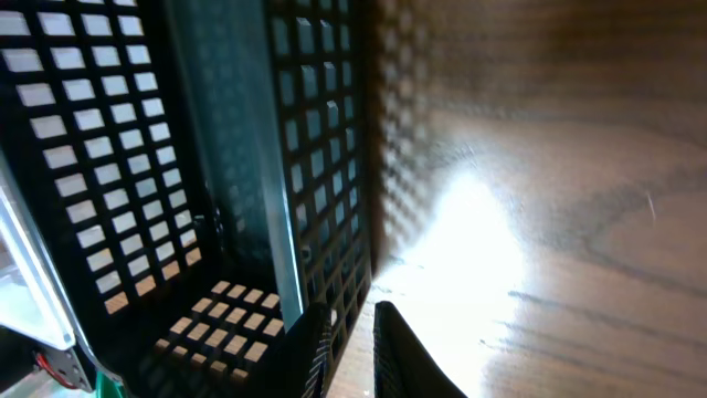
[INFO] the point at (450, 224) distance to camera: 6.4 in.
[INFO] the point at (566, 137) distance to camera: 5.1 in.
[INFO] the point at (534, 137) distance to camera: 5.3 in.
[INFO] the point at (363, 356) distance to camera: 8.6 in.
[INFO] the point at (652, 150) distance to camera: 4.8 in.
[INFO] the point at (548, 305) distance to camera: 6.2 in.
